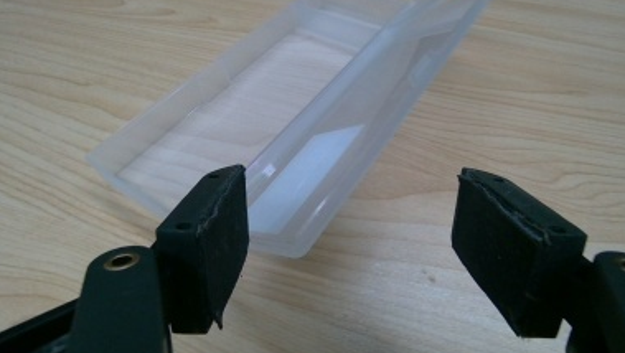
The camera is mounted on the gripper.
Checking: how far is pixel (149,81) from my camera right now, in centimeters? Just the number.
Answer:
23.6
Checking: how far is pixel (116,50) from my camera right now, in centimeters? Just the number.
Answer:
25.9
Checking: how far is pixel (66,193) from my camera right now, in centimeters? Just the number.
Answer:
18.4
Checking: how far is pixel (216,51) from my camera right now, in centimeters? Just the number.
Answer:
25.2
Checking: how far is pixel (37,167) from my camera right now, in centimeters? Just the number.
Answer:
19.5
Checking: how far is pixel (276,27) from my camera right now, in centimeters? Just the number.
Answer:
25.6
